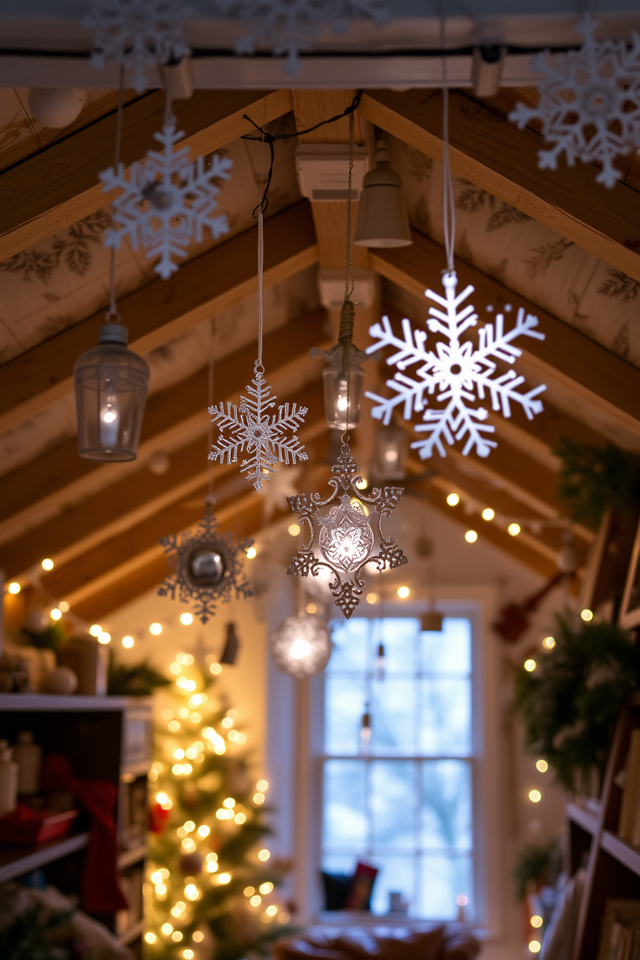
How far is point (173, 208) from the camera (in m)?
1.250
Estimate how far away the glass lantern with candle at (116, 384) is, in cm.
182.4
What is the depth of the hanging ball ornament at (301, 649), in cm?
349.6
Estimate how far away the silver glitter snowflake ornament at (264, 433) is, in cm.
195.8
